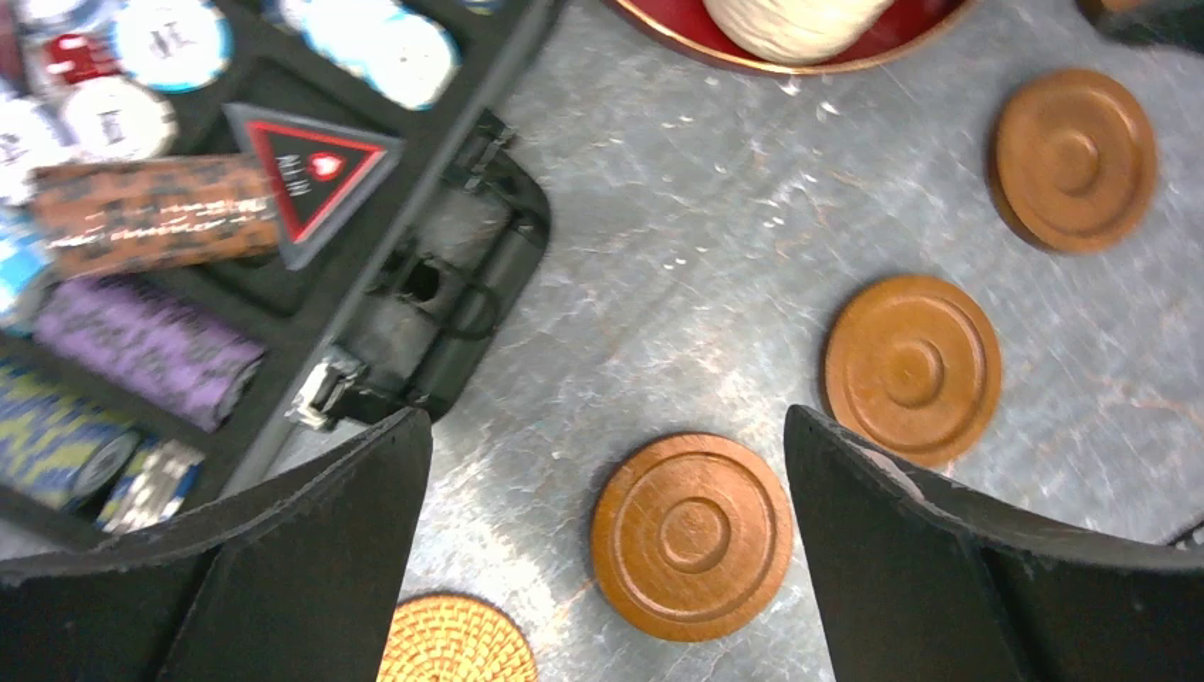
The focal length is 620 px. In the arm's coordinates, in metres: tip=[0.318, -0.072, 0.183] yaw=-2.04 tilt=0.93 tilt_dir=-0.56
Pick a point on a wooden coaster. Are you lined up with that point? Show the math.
Wooden coaster: at (692, 540)
Where the gripper would land if lowered vertically: (565, 393)
Offset right in the picture ~ 0.067 m
Offset up in the picture ~ -0.078 m
Picture right, in the arm's axes = (cos(yaw), sin(yaw)) = (cos(-2.04), sin(-2.04)) = (-0.452, -0.892)
Picture up, in the arm's axes = (-sin(yaw), cos(yaw)) = (0.892, -0.452)
Move = offset right * picture right + offset up * picture up = 0.067 * (-0.452, -0.892) + (-0.078) * (0.892, -0.452) = (-0.100, -0.025) m
New position = tip + move = (0.318, -0.072) + (-0.100, -0.025) = (0.218, -0.097) m
Distance to move = sqrt((-0.100)**2 + (-0.025)**2) = 0.103 m
Lined up (within 0.02 m)? 0.103 >= 0.02, so no
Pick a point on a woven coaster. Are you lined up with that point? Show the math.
Woven coaster: at (457, 642)
Where the gripper would land if lowered vertically: (565, 393)
Offset right in the picture ~ -0.054 m
Offset up in the picture ~ -0.124 m
Picture right, in the arm's axes = (cos(yaw), sin(yaw)) = (cos(-2.04), sin(-2.04)) = (-0.452, -0.892)
Picture up, in the arm's axes = (-sin(yaw), cos(yaw)) = (0.892, -0.452)
Move = offset right * picture right + offset up * picture up = -0.054 * (-0.452, -0.892) + (-0.124) * (0.892, -0.452) = (-0.086, 0.104) m
New position = tip + move = (0.318, -0.072) + (-0.086, 0.104) = (0.232, 0.032) m
Distance to move = sqrt((-0.086)**2 + 0.104**2) = 0.135 m
Lined up (within 0.02 m)? 0.135 >= 0.02, so no
